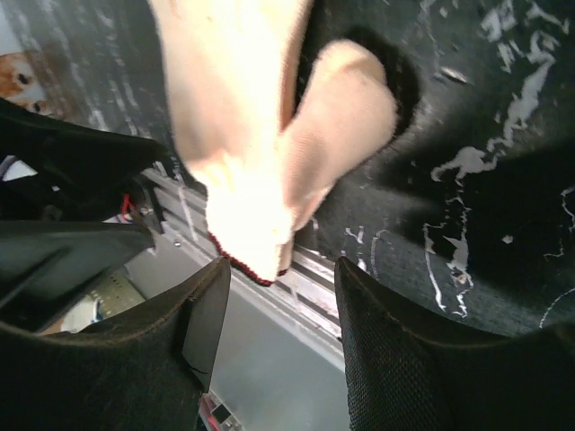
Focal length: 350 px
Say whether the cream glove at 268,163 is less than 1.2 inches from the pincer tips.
no
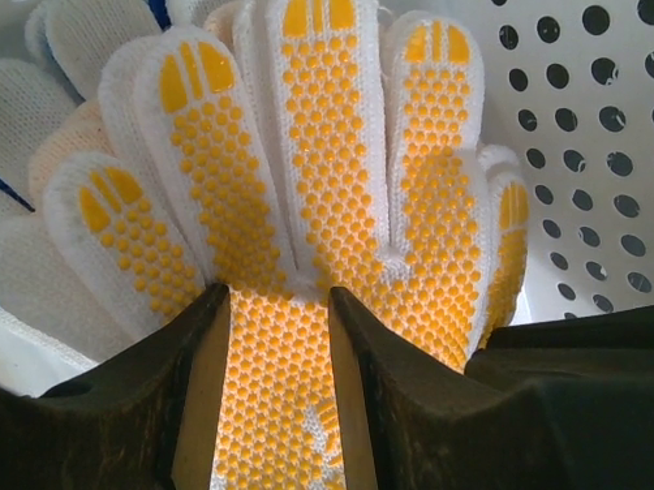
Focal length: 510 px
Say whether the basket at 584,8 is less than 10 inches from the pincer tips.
yes
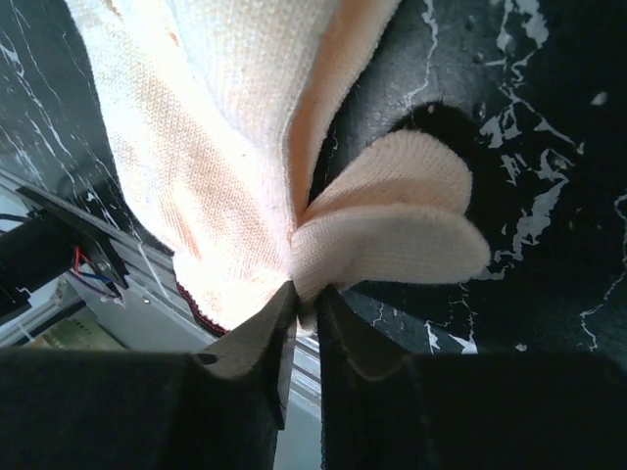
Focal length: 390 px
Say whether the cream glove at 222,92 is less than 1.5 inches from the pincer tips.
no
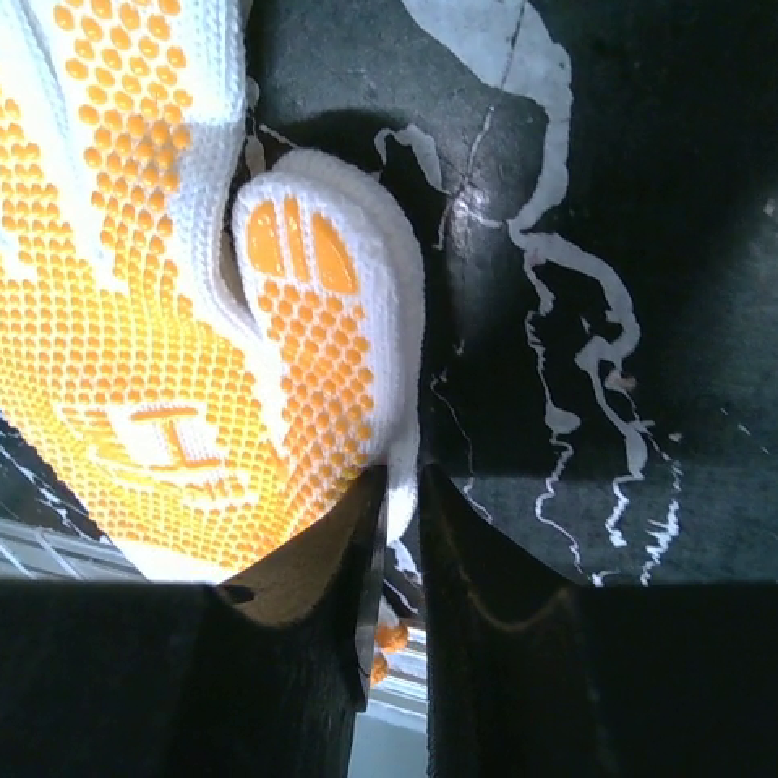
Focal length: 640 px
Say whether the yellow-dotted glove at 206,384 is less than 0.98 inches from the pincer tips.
no
